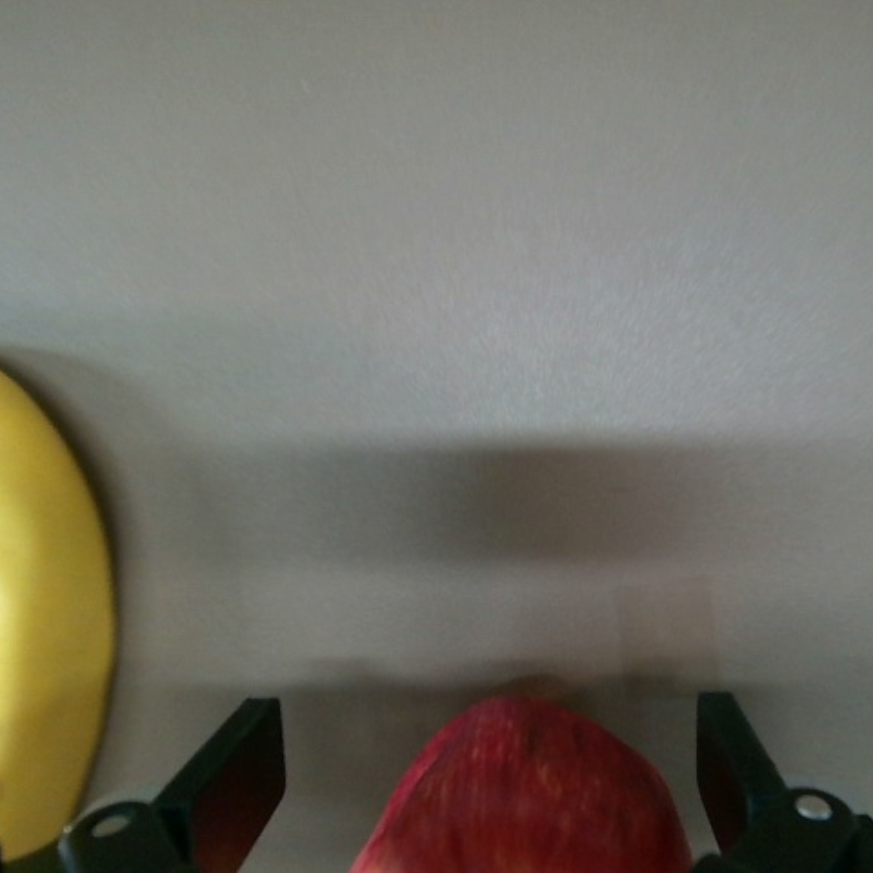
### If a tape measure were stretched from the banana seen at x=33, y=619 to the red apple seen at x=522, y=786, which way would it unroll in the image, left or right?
right

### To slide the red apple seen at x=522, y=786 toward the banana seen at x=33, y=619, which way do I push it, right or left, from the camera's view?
left

